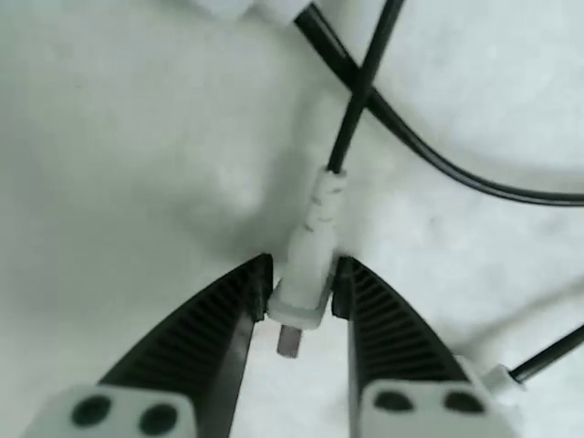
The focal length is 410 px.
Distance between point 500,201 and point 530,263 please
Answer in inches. Somewhere around 0.9 inches.
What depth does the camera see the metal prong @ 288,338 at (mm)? I'd say 119 millimeters.
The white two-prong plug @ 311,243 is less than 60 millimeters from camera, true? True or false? False
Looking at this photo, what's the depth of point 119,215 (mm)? Looks like 114 millimeters.
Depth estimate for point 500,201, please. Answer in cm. Point 500,201 sits about 11.1 centimeters away.
